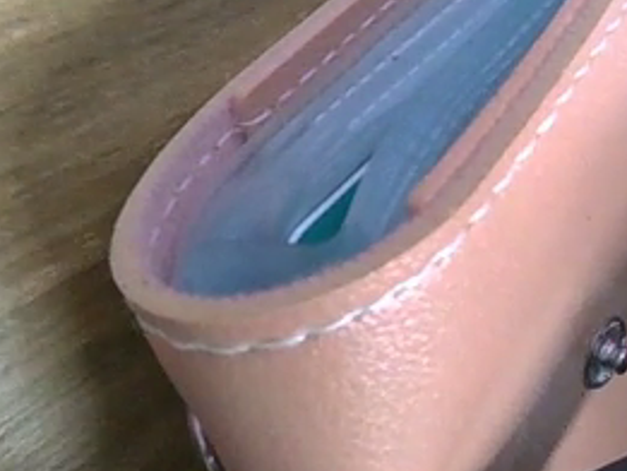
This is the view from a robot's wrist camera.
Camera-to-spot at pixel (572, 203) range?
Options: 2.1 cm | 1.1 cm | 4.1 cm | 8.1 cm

8.1 cm

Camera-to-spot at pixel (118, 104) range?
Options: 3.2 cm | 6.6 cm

6.6 cm

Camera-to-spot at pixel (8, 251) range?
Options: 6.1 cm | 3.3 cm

6.1 cm

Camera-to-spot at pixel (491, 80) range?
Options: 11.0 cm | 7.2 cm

7.2 cm

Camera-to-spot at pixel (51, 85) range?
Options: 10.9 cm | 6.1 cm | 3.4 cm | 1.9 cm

6.1 cm

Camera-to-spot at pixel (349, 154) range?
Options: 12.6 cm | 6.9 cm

6.9 cm

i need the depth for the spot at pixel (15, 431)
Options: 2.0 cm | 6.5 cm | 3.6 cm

6.5 cm

